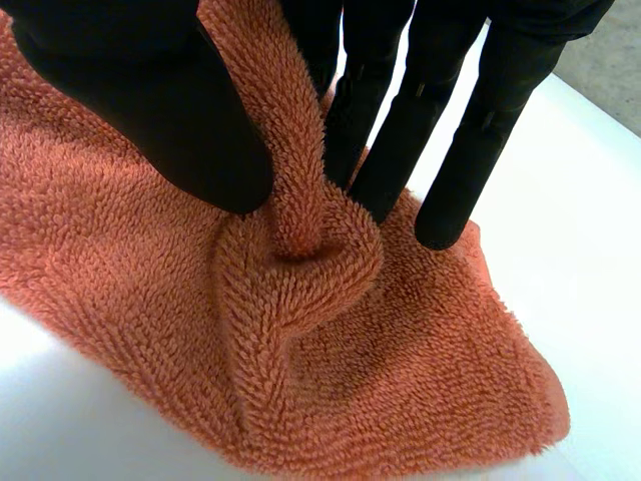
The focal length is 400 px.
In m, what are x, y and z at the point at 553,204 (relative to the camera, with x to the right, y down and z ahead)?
(0.155, -0.021, 0.258)

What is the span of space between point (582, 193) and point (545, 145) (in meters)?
0.059

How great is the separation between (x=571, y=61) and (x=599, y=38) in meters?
0.038

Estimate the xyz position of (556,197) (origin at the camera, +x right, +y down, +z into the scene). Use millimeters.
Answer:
(164, -27, 269)

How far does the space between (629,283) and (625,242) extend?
4.7cm

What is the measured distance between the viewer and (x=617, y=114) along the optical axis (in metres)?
0.529

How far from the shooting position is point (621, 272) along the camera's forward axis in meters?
0.234

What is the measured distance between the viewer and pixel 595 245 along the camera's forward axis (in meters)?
0.244

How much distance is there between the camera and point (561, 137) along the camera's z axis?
0.363 meters

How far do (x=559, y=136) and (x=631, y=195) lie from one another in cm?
7.8

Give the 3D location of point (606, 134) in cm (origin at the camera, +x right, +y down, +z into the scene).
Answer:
(32.9, -11.7, 44.4)

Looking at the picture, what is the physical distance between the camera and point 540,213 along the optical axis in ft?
0.799

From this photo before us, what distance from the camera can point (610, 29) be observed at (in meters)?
0.512

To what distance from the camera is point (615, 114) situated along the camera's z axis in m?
0.529

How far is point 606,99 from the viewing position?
20.98 inches

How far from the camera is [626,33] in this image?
502 millimetres

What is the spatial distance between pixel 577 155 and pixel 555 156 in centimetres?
4.4

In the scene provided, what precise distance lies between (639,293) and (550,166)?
115mm
